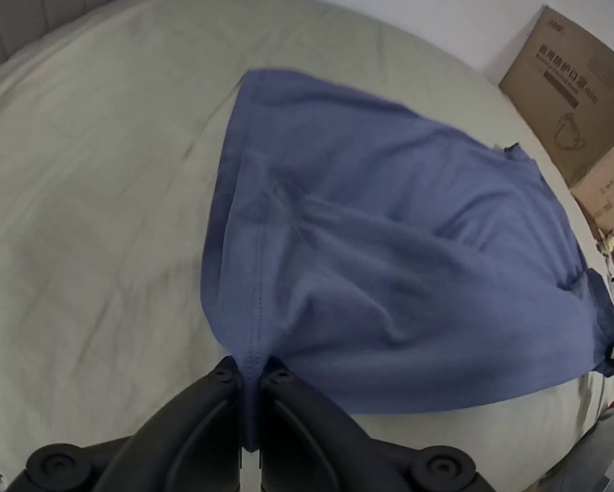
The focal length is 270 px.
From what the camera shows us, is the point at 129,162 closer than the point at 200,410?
No

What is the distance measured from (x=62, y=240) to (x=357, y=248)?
20.5cm

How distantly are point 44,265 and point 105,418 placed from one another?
10.7 centimetres

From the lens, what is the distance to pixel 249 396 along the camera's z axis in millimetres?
90

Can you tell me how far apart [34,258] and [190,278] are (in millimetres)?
117

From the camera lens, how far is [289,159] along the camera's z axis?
0.213 meters

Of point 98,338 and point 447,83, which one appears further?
point 447,83

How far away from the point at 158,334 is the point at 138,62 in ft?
1.100

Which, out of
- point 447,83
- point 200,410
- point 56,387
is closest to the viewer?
point 200,410

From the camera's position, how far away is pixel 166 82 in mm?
233

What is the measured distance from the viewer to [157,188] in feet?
0.553

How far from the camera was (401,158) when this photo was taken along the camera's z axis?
0.832 ft

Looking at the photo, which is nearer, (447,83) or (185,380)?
(185,380)

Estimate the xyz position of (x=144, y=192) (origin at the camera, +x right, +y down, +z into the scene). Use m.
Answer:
(-0.114, -0.039, 0.164)

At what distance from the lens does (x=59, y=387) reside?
9.0 centimetres

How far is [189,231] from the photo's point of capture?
16.2cm

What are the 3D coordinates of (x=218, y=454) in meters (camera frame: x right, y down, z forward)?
(-0.024, 0.067, 0.065)

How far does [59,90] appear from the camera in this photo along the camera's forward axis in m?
0.190

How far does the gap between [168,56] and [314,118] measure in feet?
0.722

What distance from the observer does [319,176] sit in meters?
0.212

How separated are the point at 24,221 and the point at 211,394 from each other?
196mm

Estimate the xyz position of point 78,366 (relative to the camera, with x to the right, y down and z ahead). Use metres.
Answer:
(-0.122, 0.069, 0.100)

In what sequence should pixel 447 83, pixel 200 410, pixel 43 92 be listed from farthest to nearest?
1. pixel 447 83
2. pixel 43 92
3. pixel 200 410
